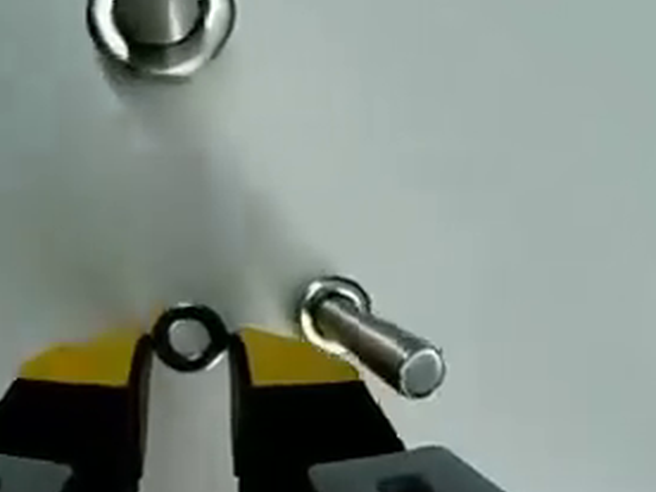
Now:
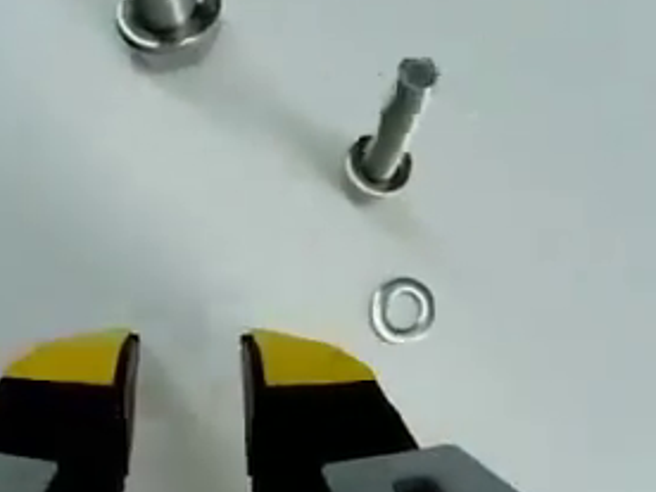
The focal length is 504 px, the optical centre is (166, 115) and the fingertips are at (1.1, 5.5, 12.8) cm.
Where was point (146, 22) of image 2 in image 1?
[127, 30]
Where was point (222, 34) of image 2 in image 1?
[224, 56]
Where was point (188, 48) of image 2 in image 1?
[178, 76]
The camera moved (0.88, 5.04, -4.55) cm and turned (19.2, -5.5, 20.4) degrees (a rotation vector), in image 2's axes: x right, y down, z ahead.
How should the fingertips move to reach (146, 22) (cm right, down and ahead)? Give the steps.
In image 1: (127, 30)
Lens distortion: small
Without the rotation = (127, 30) rotated by (-19.2, 5.5, -20.4) degrees = (178, 207)
Parallax in y = 207 − 22 = 185 px
Pixels from centre = 207 − 115 = 92 px
Depth = (focal length × move down − pixels from centre × move ahead) ÷ parallax = (504 × 5.04 − 92 × (-4.55)) ÷ 185 = (2540.16 − (-418.6)) ÷ 185 = 2958.76 ÷ 185 = 16.0 cm
Right of the camera = (x − centre x) × depth ÷ focal length = (146 − 166) × 16.0 ÷ 504 = -0.6 cm
Down from the camera = (y − centre y) × depth ÷ focal length = (22 − 115) × 16.0 ÷ 504 = -3.0 cm
Offset = (right, down, depth) − fingertips = (-0.6, -3.0, 16.0) − (1.1, 5.5, 12.8) = (-1.7, -8.5, 3.2) cm
Is that point where the fingertips would close? no
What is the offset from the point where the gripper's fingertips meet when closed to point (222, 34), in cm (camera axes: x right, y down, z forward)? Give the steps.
In image 1: (224, 56)
Lens distortion: small
Without the rotation = (224, 56) rotated by (-19.2, 5.5, -20.4) degrees = (279, 198)
Parallax in y = 198 − 34 = 164 px
Pixels from centre = 198 − 115 = 83 px
Depth = (focal length × move down − pixels from centre × move ahead) ÷ parallax = (504 × 5.04 − 83 × (-4.55)) ÷ 164 = (2540.16 − (-377.65)) ÷ 164 = 2917.81 ÷ 164 = 17.8 cm
Right of the camera = (x − centre x) × depth ÷ focal length = (222 − 166) × 17.8 ÷ 504 = 2.0 cm
Down from the camera = (y − centre y) × depth ÷ focal length = (34 − 115) × 17.8 ÷ 504 = -2.9 cm
Offset = (right, down, depth) − fingertips = (2.0, -2.9, 17.8) − (1.1, 5.5, 12.8) = (0.9, -8.4, 5.0) cm
Is that point where the fingertips would close? no
